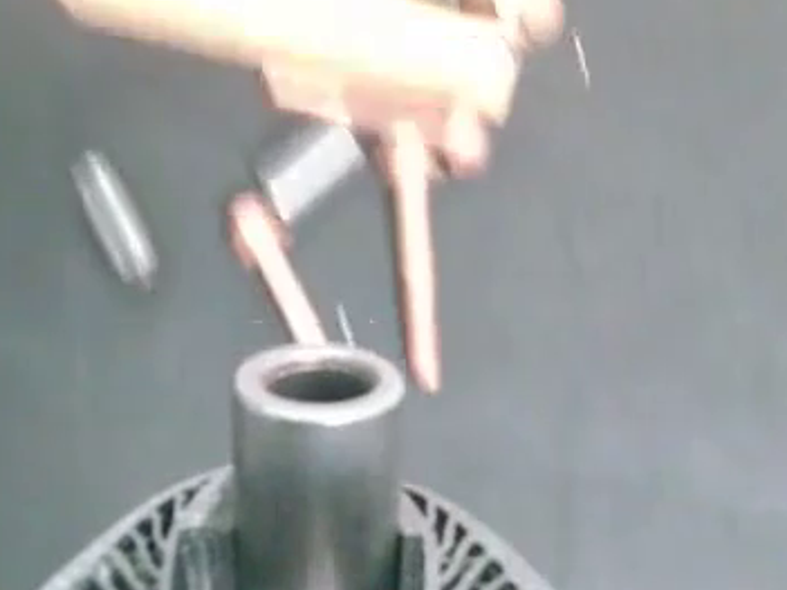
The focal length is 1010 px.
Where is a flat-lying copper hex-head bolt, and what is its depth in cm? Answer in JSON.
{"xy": [411, 162], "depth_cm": 31.9}
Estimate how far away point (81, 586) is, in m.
0.11
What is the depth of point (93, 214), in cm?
32.3
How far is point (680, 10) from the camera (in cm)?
33.6
